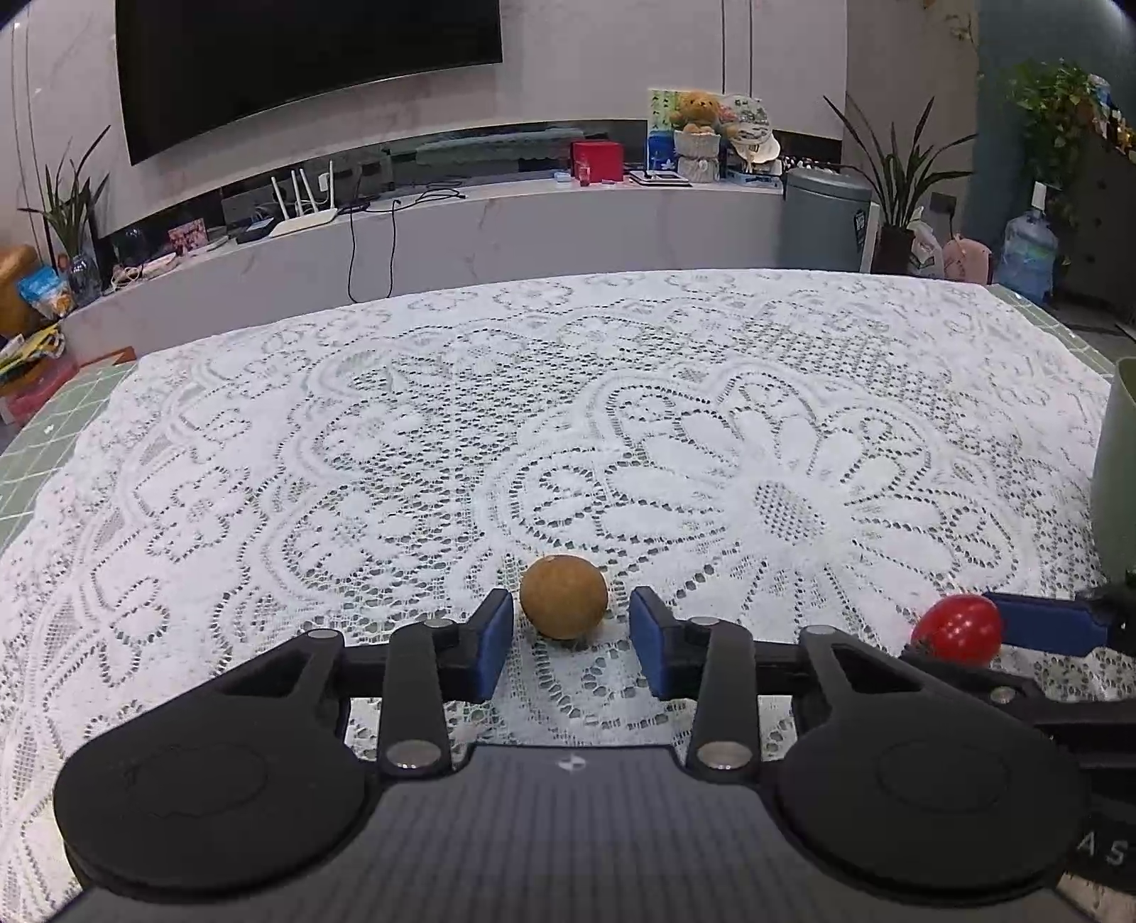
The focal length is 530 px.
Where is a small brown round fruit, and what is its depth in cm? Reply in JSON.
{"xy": [561, 588], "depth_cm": 15.5}
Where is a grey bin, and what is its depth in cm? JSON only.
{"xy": [826, 206], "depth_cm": 116.8}
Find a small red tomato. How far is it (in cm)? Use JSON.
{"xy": [960, 629], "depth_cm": 12.6}
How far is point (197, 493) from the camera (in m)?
0.23
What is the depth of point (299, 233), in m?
1.21
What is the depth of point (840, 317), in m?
0.36
